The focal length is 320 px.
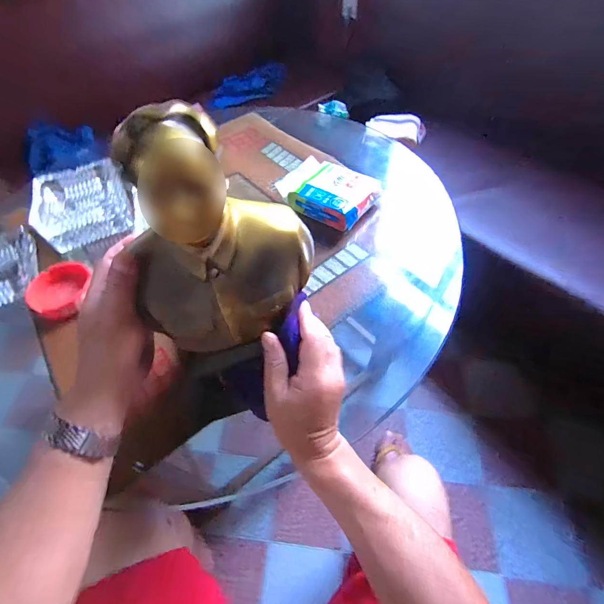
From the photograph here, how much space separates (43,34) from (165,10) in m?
0.463

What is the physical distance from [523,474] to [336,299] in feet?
2.592

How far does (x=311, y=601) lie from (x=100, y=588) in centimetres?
56.7

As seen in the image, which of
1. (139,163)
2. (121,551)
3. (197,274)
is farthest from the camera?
(121,551)

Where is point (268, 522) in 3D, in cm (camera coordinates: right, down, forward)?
(-9.0, 57.4, 85.0)

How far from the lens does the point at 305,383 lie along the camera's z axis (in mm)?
303

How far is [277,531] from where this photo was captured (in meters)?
0.845

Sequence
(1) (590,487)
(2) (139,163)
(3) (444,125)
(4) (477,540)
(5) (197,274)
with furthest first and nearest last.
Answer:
(3) (444,125)
(4) (477,540)
(1) (590,487)
(5) (197,274)
(2) (139,163)

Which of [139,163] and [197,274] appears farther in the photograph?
[197,274]

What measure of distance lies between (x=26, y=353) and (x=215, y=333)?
0.507 m

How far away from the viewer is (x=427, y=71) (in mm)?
1244

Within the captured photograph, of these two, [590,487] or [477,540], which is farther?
[477,540]

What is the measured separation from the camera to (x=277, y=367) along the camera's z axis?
12.57 inches

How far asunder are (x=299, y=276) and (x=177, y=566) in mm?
472

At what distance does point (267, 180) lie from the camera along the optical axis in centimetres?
71.9

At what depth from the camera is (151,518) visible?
51.3 cm

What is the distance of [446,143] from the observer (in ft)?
4.188

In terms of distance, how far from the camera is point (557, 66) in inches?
35.09

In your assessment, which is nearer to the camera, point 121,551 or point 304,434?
point 304,434

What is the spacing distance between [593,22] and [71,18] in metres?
1.684

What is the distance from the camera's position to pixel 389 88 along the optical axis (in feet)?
4.484

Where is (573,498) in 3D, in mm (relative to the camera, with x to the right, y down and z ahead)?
(617, 449, 768)

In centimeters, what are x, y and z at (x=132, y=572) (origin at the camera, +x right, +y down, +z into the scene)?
(-23.6, 37.4, 44.5)
